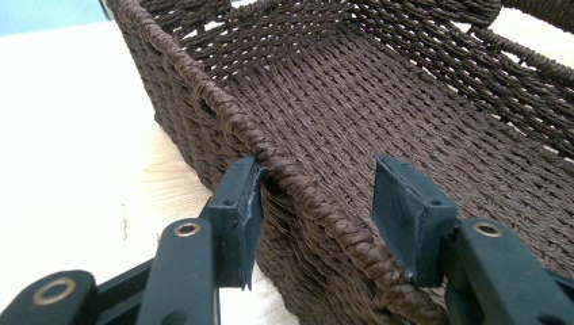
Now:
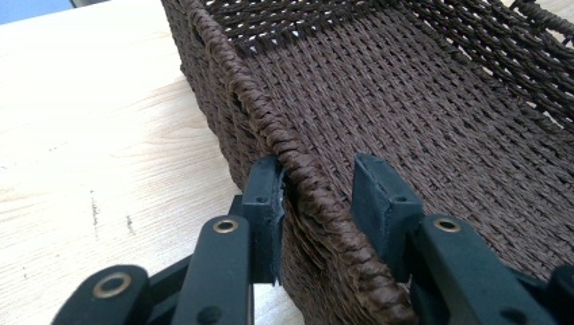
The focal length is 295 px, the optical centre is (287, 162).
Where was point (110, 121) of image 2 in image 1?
[145, 134]
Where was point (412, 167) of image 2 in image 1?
hidden
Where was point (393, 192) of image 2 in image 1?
on the gripper
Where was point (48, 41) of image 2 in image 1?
[90, 49]
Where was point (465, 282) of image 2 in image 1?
on the gripper
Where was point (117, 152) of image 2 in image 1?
[150, 166]
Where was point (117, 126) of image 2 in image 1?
[151, 140]
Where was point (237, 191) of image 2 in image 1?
hidden
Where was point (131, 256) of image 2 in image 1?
hidden
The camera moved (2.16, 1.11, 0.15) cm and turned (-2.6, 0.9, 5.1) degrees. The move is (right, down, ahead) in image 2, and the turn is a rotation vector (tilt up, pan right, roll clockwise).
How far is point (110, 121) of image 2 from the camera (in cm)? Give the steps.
In image 1: (145, 134)
Lens distortion: small
Without the rotation = (145, 134) rotated by (2.6, -0.9, -5.1) degrees = (136, 133)
Shift in x = 136 − 110 = 26 px
Pixels from centre = 136 − 287 = -151 px
Depth = (focal length × move right − pixels from centre × move ahead) ÷ shift = (295 × 2.16 − (-151) × 0.15) ÷ 26 = (637.2 − (-22.65)) ÷ 26 = 659.85 ÷ 26 = 25.4 cm
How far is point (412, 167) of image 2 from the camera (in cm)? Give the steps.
In image 1: hidden, so can't triangulate
Depth ≈ 22.2 cm
